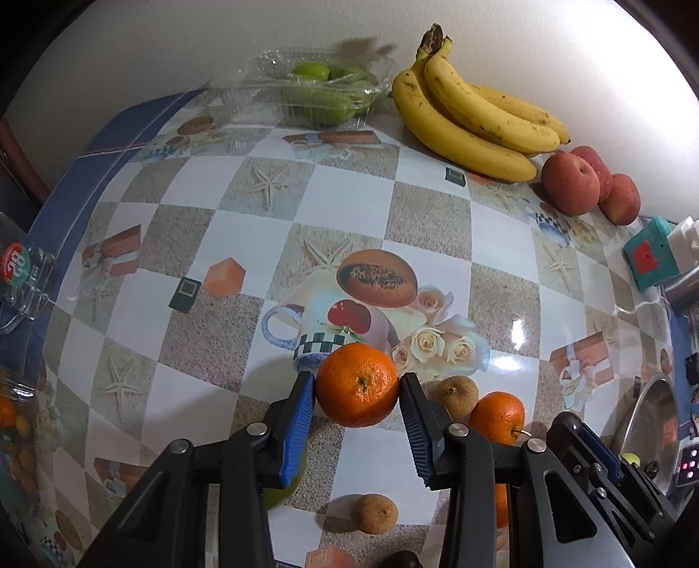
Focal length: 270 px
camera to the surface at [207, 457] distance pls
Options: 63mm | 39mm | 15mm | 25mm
63mm
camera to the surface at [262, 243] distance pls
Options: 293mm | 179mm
179mm
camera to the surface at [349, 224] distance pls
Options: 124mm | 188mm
188mm
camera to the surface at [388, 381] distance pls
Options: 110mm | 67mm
110mm
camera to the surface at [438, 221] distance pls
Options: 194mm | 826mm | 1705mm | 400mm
194mm
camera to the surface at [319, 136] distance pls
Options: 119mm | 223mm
223mm
